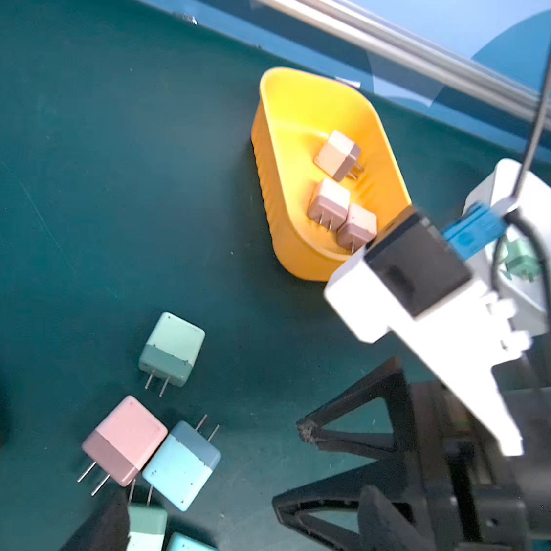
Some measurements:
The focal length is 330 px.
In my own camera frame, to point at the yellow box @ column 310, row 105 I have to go up.
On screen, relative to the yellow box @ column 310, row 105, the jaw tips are lower.
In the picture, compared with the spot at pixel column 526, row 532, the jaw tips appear higher.
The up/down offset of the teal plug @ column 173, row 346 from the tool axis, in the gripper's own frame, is 6 centimetres down.
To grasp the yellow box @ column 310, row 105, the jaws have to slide right.
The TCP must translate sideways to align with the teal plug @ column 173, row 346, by 6 centimetres left.
